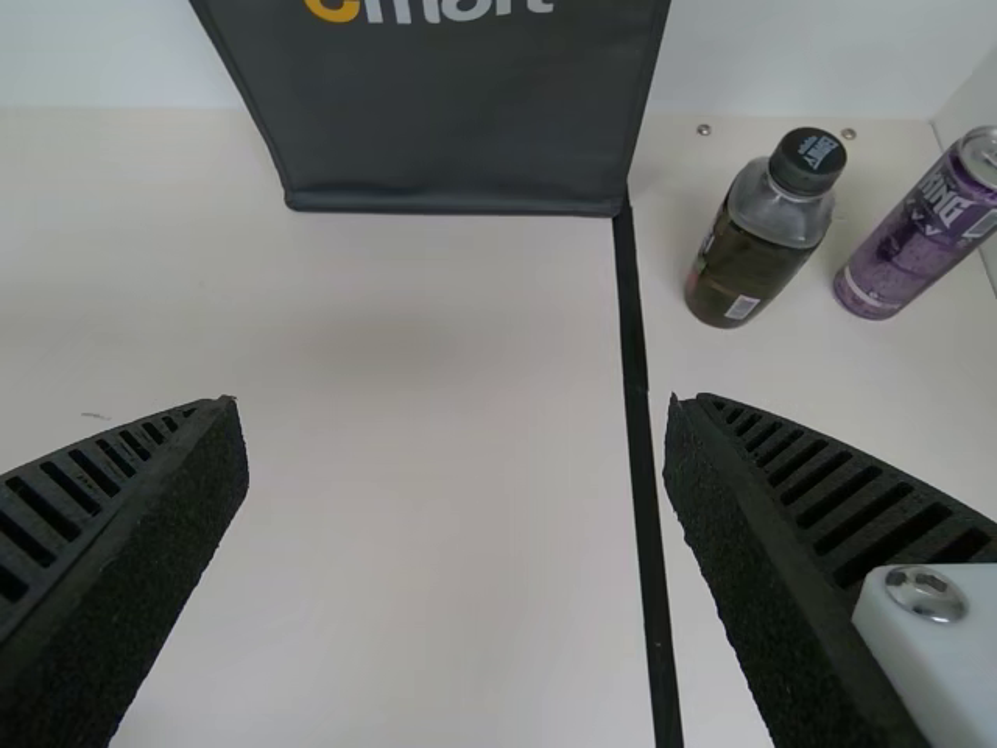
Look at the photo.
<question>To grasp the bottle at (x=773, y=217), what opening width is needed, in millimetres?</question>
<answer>About 64 millimetres.</answer>
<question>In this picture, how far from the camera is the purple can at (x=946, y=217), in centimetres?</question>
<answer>Roughly 39.0 centimetres.</answer>
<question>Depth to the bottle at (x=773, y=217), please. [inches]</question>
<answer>The camera is 14.9 inches from the bottle at (x=773, y=217).</answer>
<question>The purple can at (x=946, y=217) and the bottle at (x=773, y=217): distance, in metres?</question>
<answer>Somewhere around 0.119 metres.</answer>
